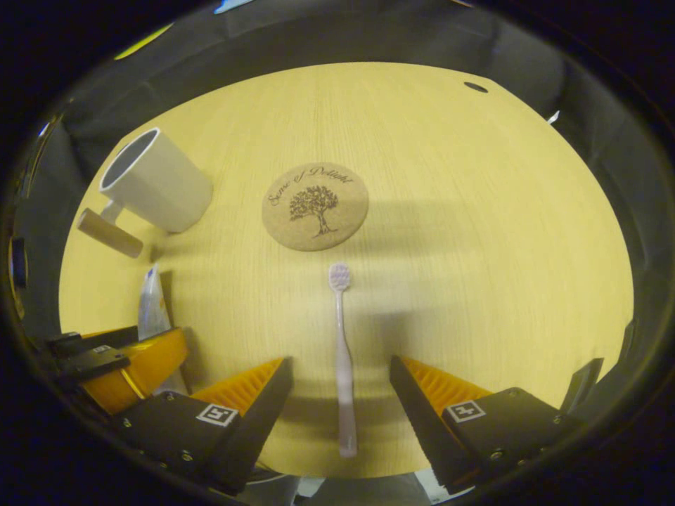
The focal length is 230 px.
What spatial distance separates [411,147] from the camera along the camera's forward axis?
0.685 ft

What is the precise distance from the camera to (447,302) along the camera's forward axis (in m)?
0.16

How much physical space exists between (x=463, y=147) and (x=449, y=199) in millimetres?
95

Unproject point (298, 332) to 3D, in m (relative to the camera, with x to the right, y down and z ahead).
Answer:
(-0.030, 0.069, 0.161)

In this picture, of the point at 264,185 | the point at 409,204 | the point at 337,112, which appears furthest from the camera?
the point at 337,112

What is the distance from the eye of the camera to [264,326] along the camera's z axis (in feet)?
0.54

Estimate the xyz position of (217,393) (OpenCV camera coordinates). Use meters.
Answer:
(-0.064, 0.083, 0.084)

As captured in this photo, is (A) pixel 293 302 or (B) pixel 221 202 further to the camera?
(B) pixel 221 202

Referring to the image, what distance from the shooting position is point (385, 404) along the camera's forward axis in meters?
0.14

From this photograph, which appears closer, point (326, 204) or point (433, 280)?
point (433, 280)

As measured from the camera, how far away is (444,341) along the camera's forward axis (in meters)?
0.15

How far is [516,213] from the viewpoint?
17.2cm

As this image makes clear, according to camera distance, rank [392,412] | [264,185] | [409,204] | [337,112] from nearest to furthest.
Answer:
[392,412] → [409,204] → [264,185] → [337,112]

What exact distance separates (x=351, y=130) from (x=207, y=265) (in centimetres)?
22.6

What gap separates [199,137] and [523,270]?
0.47 metres

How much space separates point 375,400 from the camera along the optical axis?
0.14m

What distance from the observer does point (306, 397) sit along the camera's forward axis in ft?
0.47

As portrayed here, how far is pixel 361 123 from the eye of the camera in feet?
0.75

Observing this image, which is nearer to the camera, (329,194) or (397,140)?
(329,194)

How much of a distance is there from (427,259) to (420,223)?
0.119ft

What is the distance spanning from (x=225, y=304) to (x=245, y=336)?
0.120 feet

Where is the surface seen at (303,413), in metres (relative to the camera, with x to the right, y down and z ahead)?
(-0.029, 0.148, 0.137)

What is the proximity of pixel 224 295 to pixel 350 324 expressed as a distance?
0.367 ft
